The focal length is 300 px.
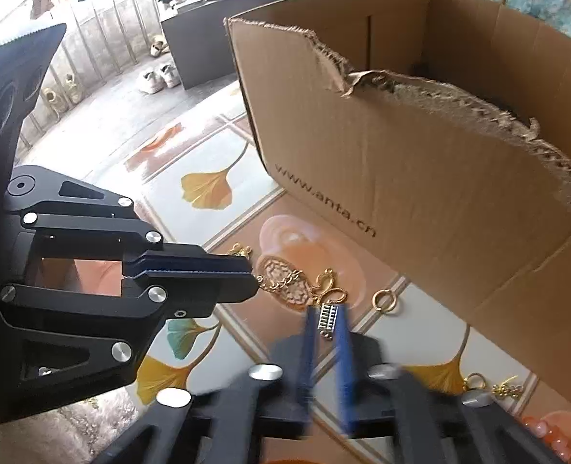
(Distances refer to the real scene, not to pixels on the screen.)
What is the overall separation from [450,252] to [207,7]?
4.526 ft

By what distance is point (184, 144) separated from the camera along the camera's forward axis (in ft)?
0.81

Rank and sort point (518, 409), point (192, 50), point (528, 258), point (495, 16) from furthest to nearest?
point (192, 50)
point (495, 16)
point (518, 409)
point (528, 258)

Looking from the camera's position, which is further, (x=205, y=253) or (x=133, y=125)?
(x=133, y=125)

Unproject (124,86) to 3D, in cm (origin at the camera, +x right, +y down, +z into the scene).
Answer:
(-106.7, -92.4, 154.7)

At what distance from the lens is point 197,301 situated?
116 millimetres

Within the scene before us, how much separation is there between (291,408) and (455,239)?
0.08 metres

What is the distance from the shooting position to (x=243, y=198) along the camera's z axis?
0.20 meters

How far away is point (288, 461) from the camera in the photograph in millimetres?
108

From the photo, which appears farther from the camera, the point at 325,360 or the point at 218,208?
the point at 218,208

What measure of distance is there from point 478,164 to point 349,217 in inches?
3.43

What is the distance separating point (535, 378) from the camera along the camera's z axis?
0.331ft

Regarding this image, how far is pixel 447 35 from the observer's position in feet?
0.67

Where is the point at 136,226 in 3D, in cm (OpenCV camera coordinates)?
(-6.8, -0.3, 12.3)

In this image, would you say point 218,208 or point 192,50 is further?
point 192,50

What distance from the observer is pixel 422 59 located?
0.803ft

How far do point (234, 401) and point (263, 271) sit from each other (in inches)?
4.03

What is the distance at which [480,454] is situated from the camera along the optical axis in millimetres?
40

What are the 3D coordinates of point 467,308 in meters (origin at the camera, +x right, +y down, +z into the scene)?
(0.086, 0.037, 0.120)

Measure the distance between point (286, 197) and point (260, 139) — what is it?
1.66 inches

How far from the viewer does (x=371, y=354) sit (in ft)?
0.28

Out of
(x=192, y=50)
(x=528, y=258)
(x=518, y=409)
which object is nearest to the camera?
(x=528, y=258)

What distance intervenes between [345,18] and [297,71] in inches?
3.92
